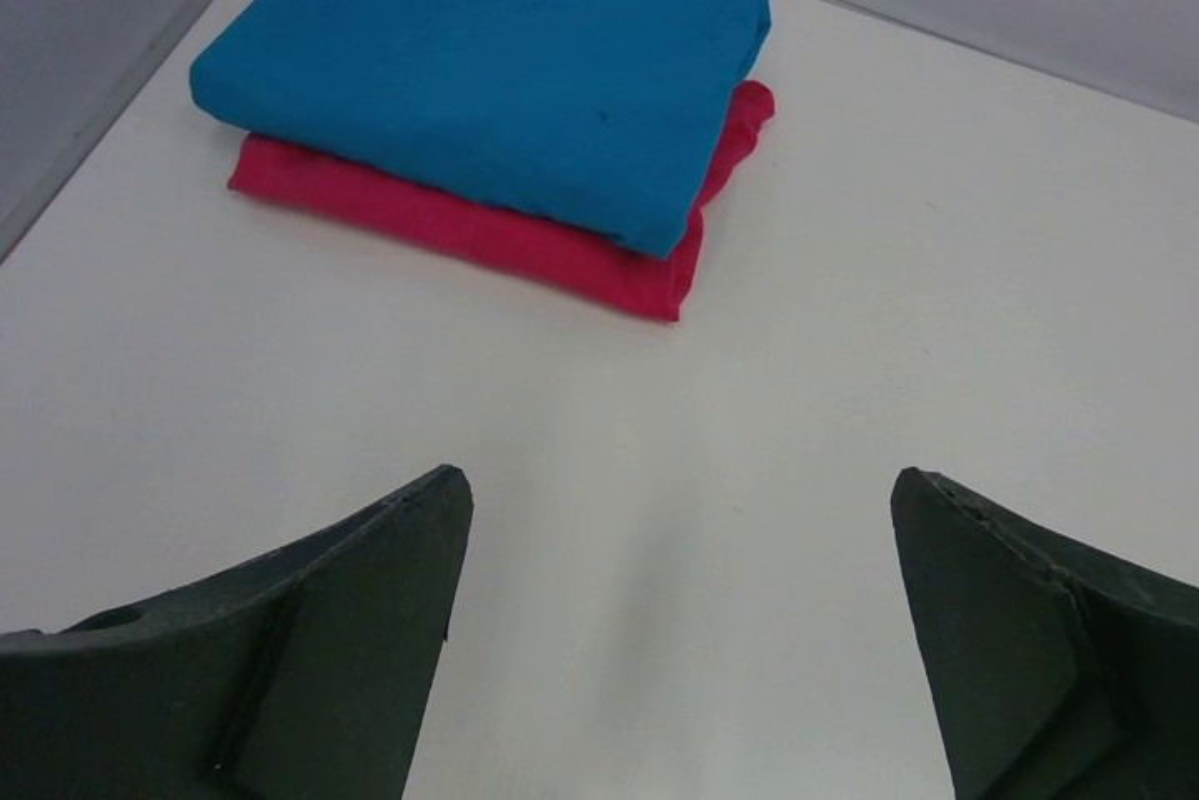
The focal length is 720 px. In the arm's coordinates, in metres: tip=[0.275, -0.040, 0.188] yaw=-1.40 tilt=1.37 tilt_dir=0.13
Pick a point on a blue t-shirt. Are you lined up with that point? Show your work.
Blue t-shirt: pixel (532, 104)
Going straight down, the gripper lands at: (605, 641)
Offset right in the image ≈ -0.057 m
Offset up in the image ≈ 0.225 m
Image right, in the arm's axes = (cos(yaw), sin(yaw)) = (cos(-1.40), sin(-1.40)) = (0.170, -0.985)
Image up, in the arm's axes = (-sin(yaw), cos(yaw)) = (0.985, 0.170)
Move = offset right × image right + offset up × image up = -0.057 × (0.170, -0.985) + 0.225 × (0.985, 0.170) = (0.212, 0.094) m
New position = tip + move = (0.275, -0.040) + (0.212, 0.094) = (0.487, 0.054) m
Distance to move = √(0.212² + 0.094²) = 0.232 m
Lined up (within 0.02 m)? 0.232 ≥ 0.02, so no
